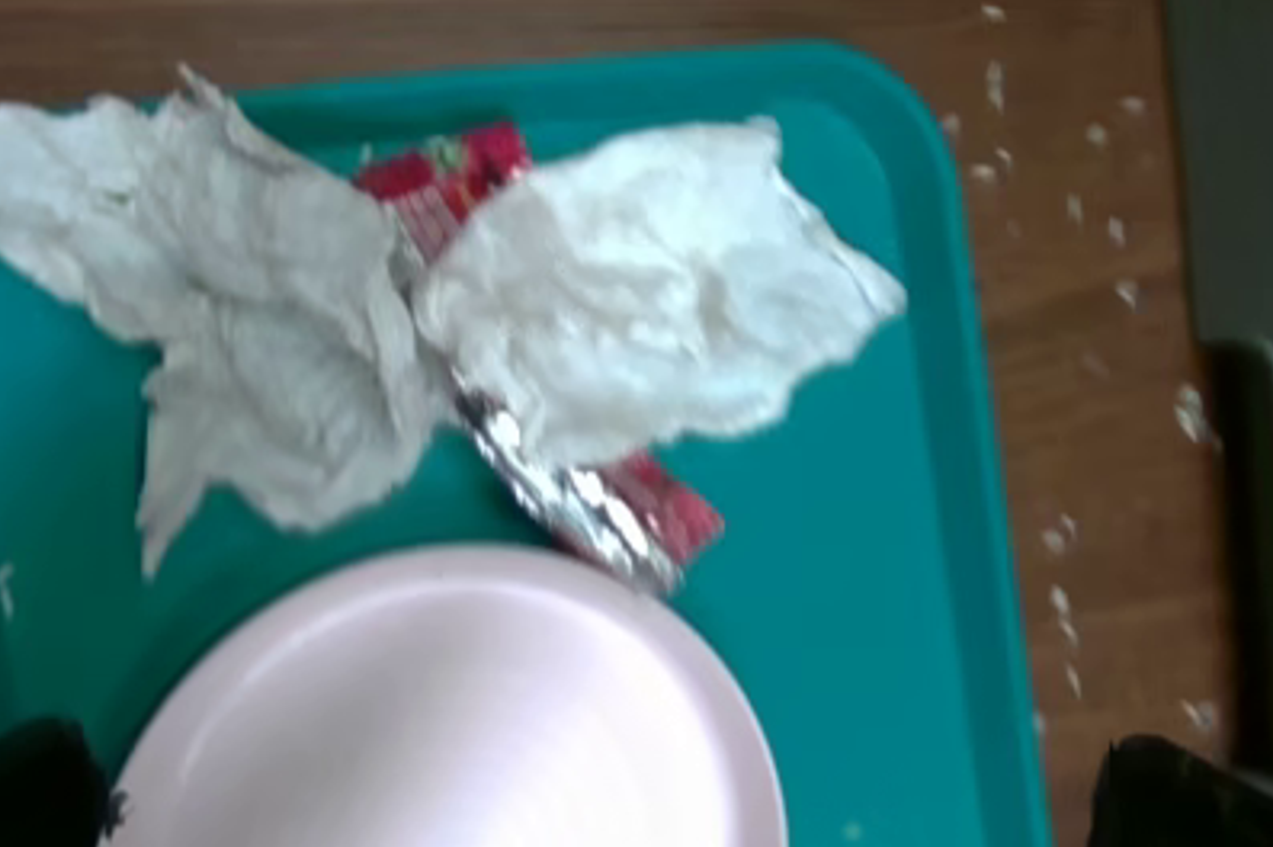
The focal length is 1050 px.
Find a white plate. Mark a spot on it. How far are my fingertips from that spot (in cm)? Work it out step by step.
Where the fingertips would meet: at (589, 776), depth ~ 9.5 cm
White plate: at (450, 787), depth ~ 29.1 cm
Ahead = object depth - fingertip depth = 29.1 - 9.5 = 19.6 cm
Right of the fingertips ~ -4.1 cm
Down from the fingertips ~ 7.3 cm
Total distance = sqrt(ahead**2 + right**2 + down**2) = sqrt(19.6**2 + (-4.1)**2 + 7.3**2) = 21.3 cm
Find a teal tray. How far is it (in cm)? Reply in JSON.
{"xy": [848, 598], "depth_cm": 32.9}
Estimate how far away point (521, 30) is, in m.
0.303
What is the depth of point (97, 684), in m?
0.272
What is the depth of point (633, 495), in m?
0.277
